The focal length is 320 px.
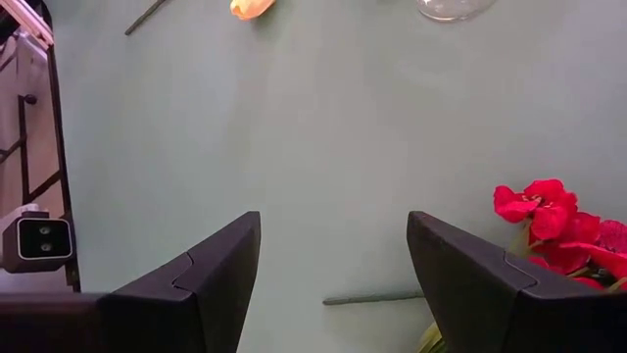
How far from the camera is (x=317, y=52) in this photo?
0.825 feet

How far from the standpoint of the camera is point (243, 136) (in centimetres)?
26.5

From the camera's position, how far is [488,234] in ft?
0.58

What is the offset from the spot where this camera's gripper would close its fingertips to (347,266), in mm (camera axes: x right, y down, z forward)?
(12, 41, 97)

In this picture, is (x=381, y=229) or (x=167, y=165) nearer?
(x=381, y=229)

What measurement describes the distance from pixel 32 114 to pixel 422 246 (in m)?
2.88

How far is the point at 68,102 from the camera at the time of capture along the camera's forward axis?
395 mm

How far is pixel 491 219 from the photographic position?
17.7 cm

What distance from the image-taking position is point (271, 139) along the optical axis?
252mm

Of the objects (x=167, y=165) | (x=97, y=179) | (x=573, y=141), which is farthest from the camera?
(x=97, y=179)

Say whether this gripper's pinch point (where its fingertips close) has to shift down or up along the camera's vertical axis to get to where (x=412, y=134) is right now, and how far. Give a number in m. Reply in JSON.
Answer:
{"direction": "up", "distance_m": 0.044}

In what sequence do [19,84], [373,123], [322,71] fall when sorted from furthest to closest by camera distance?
[19,84]
[322,71]
[373,123]

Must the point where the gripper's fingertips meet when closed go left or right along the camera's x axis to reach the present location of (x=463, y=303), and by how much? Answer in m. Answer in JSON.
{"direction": "right", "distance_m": 0.027}

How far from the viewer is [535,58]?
185 millimetres

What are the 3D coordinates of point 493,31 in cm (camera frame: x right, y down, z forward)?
(11.4, -9.0, 19.8)

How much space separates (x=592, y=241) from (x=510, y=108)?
0.08 metres

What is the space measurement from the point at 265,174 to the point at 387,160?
0.09 meters

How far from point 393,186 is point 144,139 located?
251 millimetres

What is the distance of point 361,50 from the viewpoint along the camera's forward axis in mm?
236

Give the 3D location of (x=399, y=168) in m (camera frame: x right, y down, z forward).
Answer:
(0.056, -0.004, 0.205)

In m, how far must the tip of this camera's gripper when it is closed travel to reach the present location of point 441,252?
0.03

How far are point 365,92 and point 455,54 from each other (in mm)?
62

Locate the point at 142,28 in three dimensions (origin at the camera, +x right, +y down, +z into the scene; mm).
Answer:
(-195, -166, 360)

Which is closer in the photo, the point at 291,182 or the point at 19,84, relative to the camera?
the point at 291,182

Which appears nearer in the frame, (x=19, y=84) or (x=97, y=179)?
(x=97, y=179)

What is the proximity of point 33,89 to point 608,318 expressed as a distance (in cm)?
304.8

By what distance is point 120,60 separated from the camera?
36.6 centimetres
